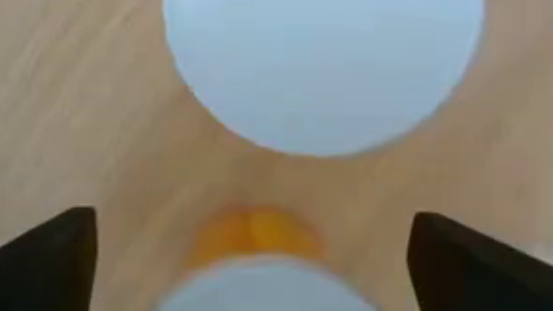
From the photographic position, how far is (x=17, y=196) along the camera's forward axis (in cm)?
14.8

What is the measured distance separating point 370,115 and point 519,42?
8.4cm

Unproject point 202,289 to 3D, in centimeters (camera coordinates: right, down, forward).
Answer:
(-1.1, 2.0, 9.0)

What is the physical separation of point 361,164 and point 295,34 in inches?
2.90

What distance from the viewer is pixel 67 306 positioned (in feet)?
0.29

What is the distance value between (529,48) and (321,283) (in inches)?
3.74

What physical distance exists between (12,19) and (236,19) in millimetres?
87

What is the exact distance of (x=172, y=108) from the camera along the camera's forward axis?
0.490 ft

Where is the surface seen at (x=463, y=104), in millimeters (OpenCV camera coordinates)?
(45, -13, 155)

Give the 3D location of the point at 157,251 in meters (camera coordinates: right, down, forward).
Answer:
(-0.030, 0.024, 0.152)

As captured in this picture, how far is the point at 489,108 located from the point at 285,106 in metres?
0.09

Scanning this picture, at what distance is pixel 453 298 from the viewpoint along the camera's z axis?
93 mm

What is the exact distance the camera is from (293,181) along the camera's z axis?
0.503ft

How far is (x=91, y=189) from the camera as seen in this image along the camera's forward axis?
149mm

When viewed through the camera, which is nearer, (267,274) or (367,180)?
(267,274)

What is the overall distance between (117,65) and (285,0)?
0.07m

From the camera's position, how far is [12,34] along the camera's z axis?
145 millimetres

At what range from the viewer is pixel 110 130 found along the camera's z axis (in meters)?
0.15

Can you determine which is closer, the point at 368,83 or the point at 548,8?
the point at 368,83

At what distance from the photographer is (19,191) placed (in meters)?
0.15
